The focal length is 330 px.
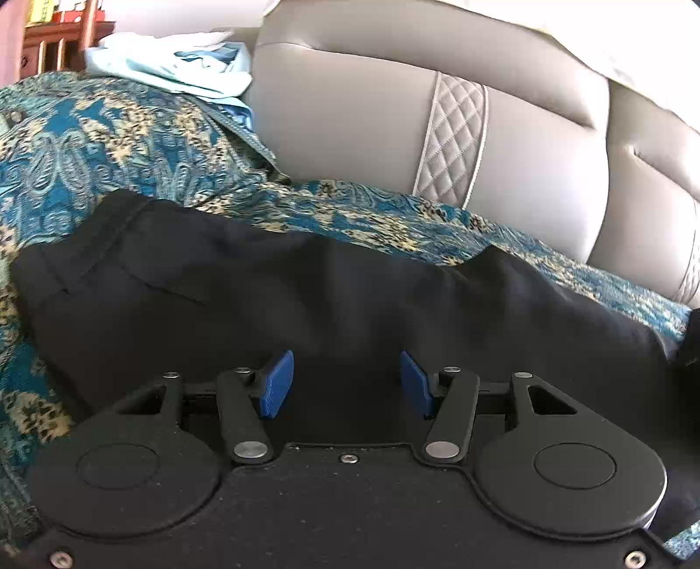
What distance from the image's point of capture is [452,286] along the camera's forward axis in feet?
0.785

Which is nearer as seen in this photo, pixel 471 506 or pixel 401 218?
pixel 471 506

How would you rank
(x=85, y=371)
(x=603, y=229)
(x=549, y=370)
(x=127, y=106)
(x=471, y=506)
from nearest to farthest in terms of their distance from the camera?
(x=471, y=506) < (x=85, y=371) < (x=549, y=370) < (x=127, y=106) < (x=603, y=229)

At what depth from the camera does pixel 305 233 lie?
261mm

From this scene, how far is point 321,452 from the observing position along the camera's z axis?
0.198ft

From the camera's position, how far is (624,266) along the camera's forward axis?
471 millimetres

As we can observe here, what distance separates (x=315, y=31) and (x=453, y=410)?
1.968ft

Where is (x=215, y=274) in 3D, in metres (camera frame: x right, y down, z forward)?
(-0.093, -0.001, 0.214)

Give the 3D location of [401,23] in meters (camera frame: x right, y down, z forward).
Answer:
(0.089, -0.422, 0.423)

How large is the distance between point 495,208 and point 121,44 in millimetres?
680

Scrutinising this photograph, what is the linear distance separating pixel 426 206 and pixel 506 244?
132 millimetres

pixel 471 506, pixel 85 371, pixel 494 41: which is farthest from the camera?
pixel 494 41

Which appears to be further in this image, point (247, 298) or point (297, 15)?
point (297, 15)

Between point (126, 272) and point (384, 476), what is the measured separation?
21.8 cm

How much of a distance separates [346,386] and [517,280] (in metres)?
0.172

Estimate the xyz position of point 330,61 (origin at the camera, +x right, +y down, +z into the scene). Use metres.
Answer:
(-0.030, -0.351, 0.452)

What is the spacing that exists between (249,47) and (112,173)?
0.470 meters

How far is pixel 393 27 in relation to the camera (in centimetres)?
42.8

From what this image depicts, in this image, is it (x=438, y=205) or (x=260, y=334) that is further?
(x=438, y=205)

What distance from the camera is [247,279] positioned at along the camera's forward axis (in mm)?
216

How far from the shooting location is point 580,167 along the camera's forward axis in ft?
1.439

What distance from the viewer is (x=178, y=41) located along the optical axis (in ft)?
1.572

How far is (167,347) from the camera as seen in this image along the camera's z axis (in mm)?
162
